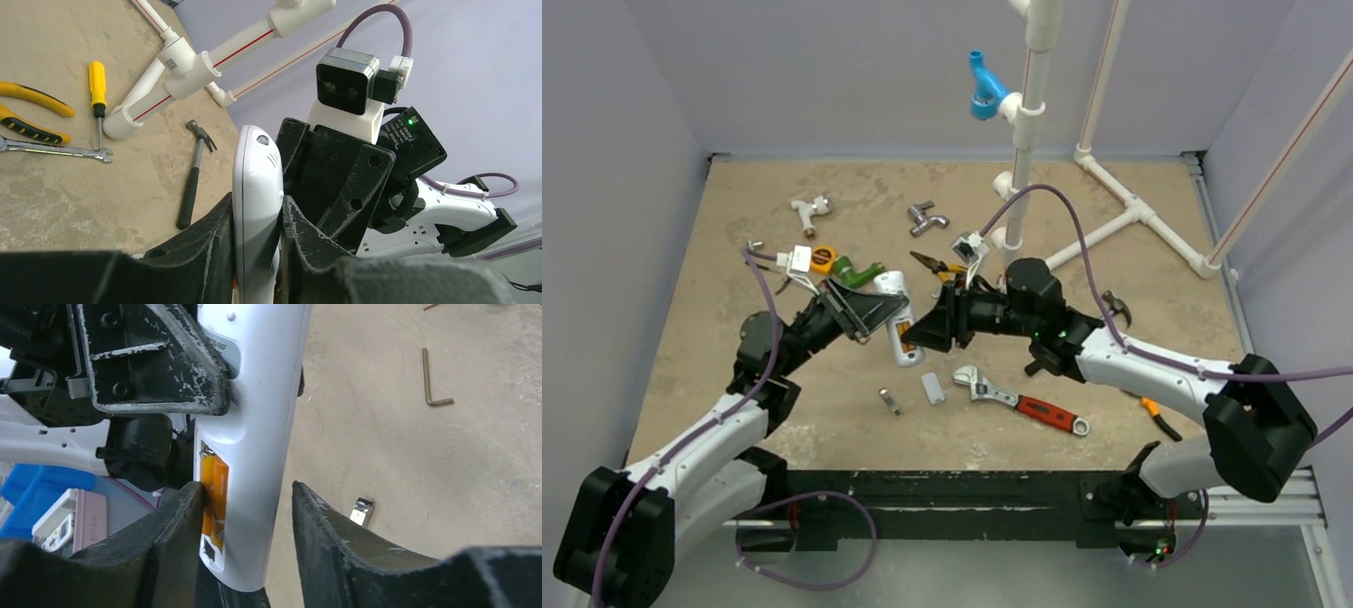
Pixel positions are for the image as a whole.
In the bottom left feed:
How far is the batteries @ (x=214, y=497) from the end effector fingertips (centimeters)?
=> approx. 1.8 cm
